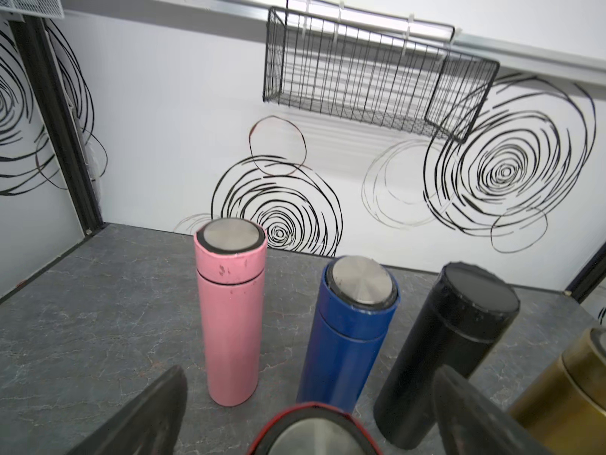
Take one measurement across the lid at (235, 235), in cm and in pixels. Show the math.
True size: about 5.8 cm
Edge pixels: (197, 237), (264, 235)
Size in pixels = sqrt((264 - 197)^2 + (237 - 235)^2) = 67 px
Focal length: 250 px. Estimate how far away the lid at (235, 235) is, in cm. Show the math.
Distance from the camera = focal length * true size / size in pixels = 250 * 5.8 / 67 = 21.6 cm
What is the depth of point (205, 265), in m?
0.215
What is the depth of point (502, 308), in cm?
20.1
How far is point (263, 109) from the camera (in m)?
0.503
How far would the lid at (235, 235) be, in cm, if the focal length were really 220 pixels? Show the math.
Distance from the camera = focal length * true size / size in pixels = 220 * 5.8 / 67 = 19.0 cm
